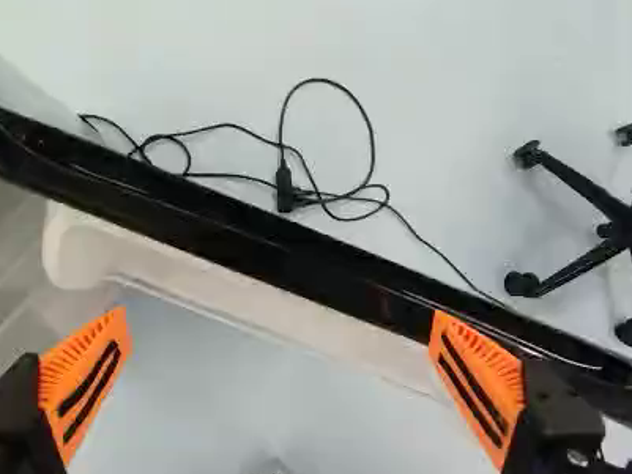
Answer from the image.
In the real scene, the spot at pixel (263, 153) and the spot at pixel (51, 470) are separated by nine hundred sixty-nine millimetres, point to point.
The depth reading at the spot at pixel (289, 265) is two hundred nineteen millimetres.
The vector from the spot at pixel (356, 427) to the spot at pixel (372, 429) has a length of forty-four millimetres.
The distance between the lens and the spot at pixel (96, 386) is one hundred thirty-nine millimetres.
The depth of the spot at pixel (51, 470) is one hundred ten millimetres.
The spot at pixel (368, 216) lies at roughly one thousand seventy-three millimetres from the camera.
